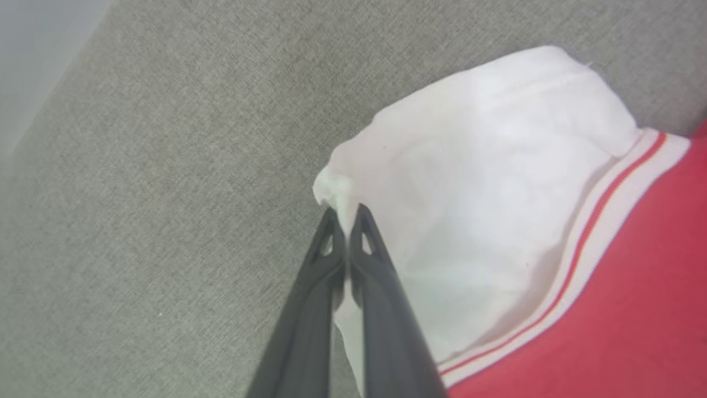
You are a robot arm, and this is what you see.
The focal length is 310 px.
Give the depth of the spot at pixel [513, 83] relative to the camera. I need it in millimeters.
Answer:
Approximately 124 mm.
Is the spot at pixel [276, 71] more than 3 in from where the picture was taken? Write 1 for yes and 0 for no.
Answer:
1
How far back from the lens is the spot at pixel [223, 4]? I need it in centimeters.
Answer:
Approximately 13.8 cm.
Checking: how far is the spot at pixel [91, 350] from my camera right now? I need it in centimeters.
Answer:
Approximately 16.2 cm.
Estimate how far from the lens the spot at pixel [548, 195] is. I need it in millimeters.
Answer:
Approximately 129 mm.
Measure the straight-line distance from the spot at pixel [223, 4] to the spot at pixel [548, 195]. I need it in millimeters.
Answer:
Approximately 166 mm.
